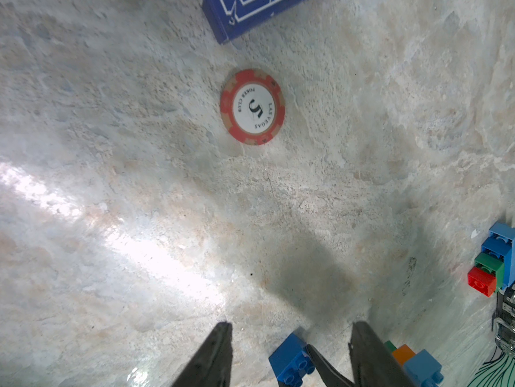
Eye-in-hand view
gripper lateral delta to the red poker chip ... left 2.3 centimetres
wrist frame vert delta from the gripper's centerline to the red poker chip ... up 7.5 centimetres
